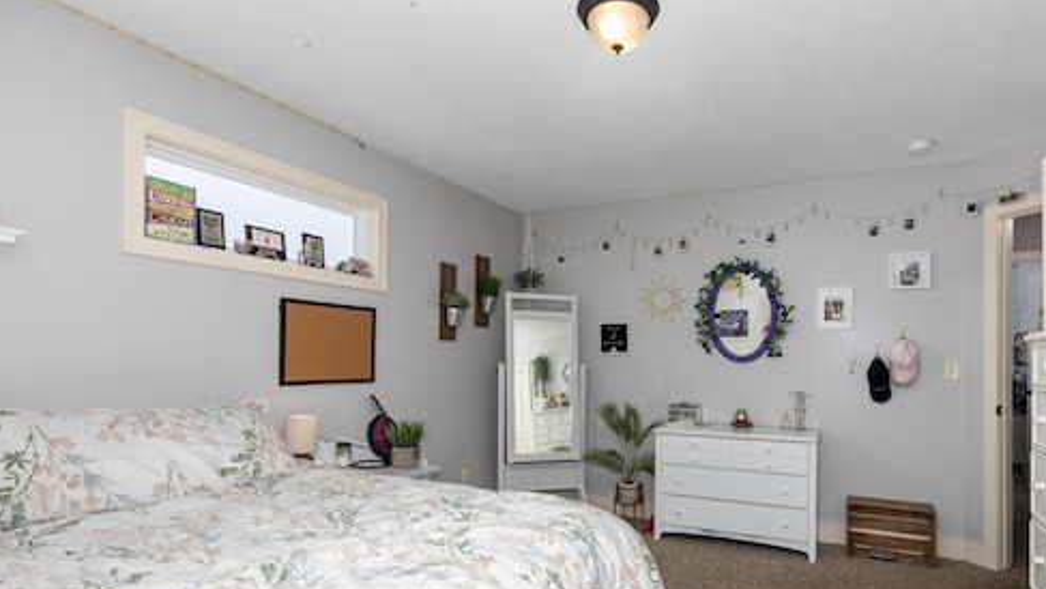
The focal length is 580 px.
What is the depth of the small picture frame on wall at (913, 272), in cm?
389.8
